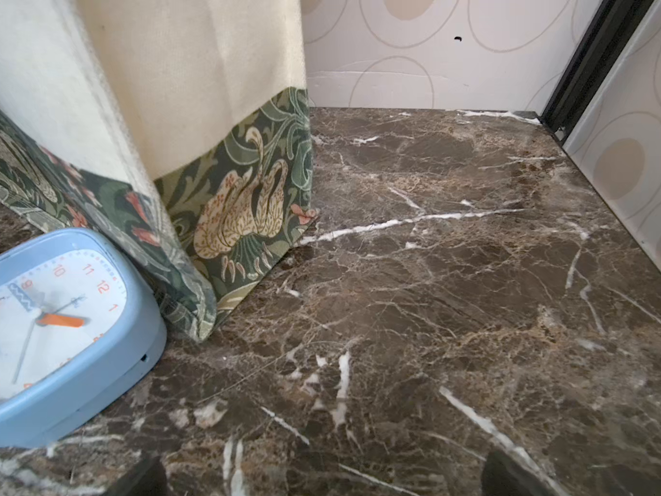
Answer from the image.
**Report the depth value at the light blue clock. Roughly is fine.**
approx. 15 cm

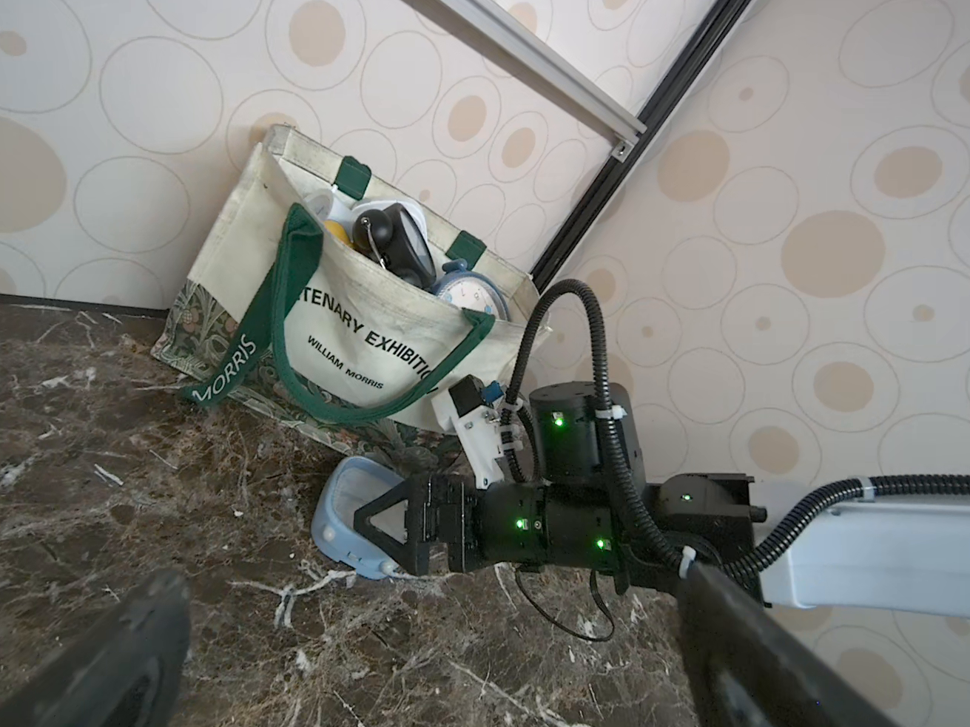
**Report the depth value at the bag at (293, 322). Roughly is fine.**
approx. 45 cm

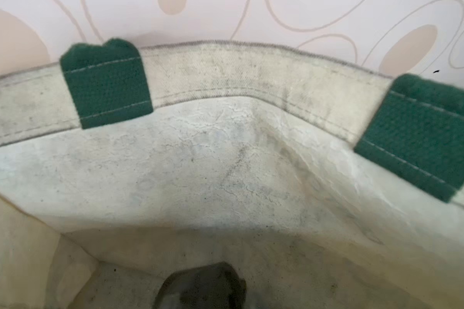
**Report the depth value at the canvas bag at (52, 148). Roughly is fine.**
approx. 13 cm

